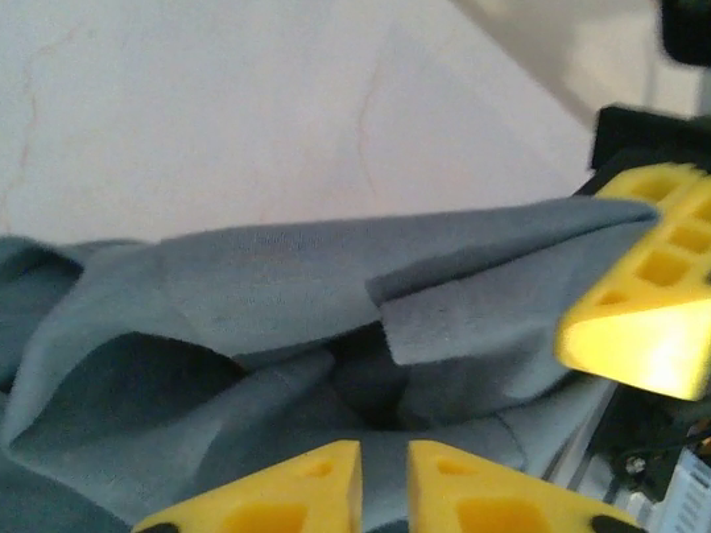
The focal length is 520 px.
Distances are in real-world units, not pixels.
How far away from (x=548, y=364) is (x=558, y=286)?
2.2 centimetres

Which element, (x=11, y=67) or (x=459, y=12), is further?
(x=459, y=12)

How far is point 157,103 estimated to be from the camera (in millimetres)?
419

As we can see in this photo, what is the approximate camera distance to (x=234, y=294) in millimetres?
123

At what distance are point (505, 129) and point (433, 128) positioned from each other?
0.309 feet

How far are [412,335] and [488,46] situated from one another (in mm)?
594

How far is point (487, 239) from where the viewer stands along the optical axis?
0.411ft

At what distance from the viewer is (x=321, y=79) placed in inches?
19.51

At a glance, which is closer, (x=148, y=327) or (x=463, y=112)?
(x=148, y=327)

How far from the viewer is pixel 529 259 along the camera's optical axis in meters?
0.127

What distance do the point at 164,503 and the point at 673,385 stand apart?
0.136 m

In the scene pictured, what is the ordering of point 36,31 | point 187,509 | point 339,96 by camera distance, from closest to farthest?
point 187,509 → point 36,31 → point 339,96

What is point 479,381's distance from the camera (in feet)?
0.454

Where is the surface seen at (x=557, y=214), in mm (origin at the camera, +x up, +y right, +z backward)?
(13, 50, -128)

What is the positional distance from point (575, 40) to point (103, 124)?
55.0 cm

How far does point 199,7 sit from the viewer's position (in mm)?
486

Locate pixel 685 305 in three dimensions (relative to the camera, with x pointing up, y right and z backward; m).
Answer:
(-0.009, 0.074, -0.113)

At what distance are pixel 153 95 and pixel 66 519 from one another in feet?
1.015

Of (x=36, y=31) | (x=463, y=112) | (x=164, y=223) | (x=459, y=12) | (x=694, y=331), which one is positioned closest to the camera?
(x=694, y=331)

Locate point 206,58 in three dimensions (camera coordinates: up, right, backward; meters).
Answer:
(0.181, -0.130, -0.459)

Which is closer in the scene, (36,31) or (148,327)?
(148,327)

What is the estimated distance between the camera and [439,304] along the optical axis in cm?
12.3

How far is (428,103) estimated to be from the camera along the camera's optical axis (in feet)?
1.747
